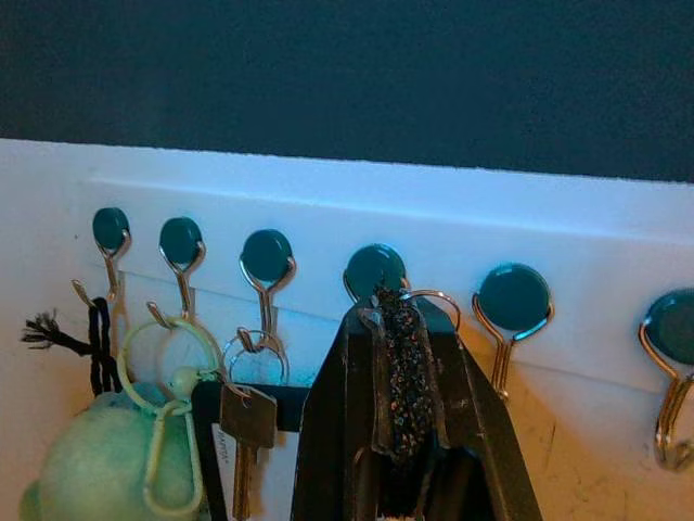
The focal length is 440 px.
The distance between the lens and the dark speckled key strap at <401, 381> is 8 cm.
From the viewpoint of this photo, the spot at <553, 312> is 12 cm away.
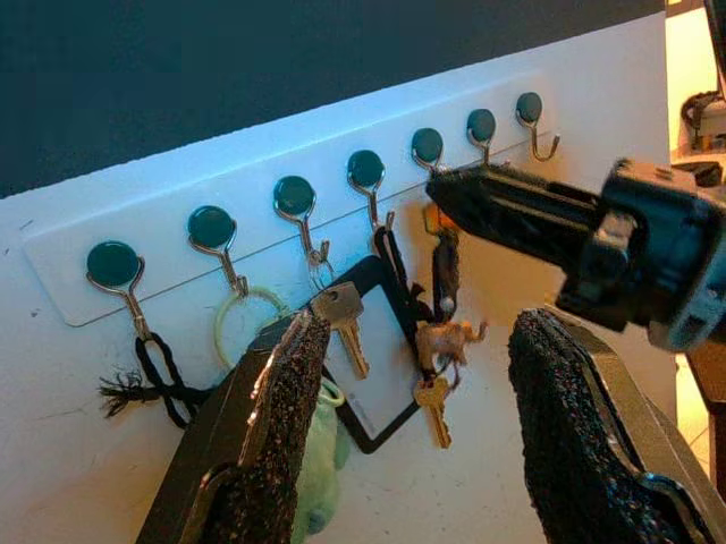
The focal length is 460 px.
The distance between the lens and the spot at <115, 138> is 20 cm.
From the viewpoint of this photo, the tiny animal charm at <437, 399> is 28 cm away.
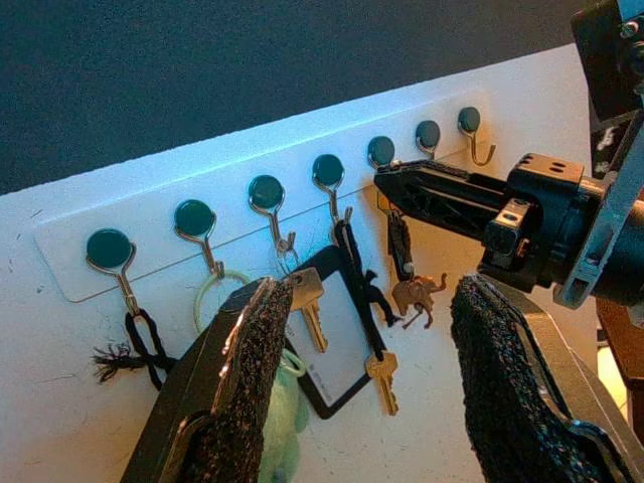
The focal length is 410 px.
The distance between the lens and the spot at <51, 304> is 19 cm.
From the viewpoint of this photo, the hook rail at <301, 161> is 25 cm away.
